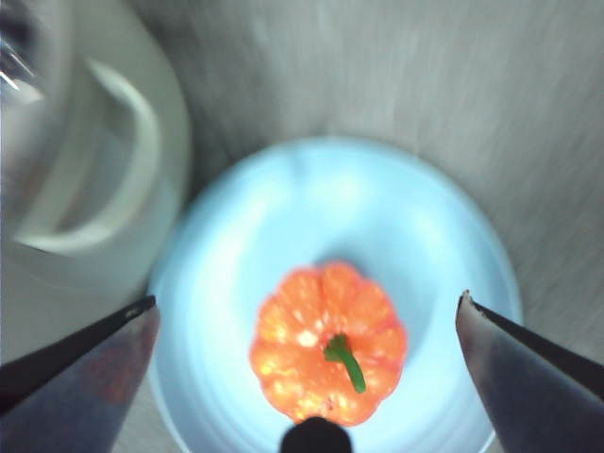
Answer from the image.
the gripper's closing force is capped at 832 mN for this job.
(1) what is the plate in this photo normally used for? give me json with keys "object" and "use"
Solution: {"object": "plate", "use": "holding or serving food"}
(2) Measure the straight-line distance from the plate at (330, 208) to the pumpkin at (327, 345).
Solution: 9.6 cm
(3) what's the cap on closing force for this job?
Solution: 832 mN
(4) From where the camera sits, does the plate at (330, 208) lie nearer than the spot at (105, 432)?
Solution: no
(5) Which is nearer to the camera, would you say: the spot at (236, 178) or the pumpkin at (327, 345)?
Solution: the pumpkin at (327, 345)
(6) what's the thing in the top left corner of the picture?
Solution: it's a pale grey-green container with a handle, probably a mug or cup.
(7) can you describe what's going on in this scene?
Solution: a small orange-red pumpkin with a green stem is sitting on a light blue plate on a grey surface. a pale grey-green container with a handle is at the upper left. dark gripper fingers reach in from both sides at the bottom.
